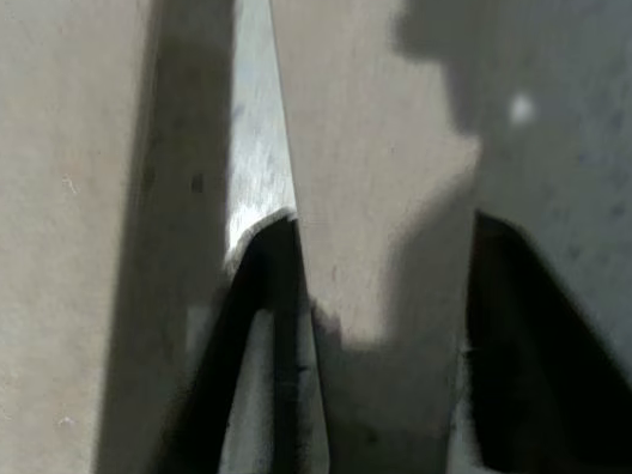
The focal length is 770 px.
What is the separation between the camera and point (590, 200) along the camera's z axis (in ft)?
0.467

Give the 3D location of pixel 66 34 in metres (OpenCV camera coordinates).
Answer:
(-0.045, -0.036, 0.138)

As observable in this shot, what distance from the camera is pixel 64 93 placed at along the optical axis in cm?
13.9

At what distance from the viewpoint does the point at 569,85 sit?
141 millimetres

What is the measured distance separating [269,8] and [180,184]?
0.036 metres

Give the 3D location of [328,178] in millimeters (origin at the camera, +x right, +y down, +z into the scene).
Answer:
(2, -9, 126)

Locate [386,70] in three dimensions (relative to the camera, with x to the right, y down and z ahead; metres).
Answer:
(0.012, -0.027, 0.128)

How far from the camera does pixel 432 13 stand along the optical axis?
128 mm

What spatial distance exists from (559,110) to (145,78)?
0.075 meters

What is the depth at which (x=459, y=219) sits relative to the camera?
122mm

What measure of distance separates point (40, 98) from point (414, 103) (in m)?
0.068

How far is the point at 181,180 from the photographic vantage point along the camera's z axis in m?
0.142

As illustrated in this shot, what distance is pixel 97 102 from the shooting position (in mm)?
138

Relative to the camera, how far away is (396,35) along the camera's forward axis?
0.421 feet

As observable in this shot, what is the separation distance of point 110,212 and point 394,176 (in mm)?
53

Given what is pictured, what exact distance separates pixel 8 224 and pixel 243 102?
0.162 feet

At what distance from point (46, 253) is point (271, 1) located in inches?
2.42

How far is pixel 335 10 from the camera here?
0.129 meters
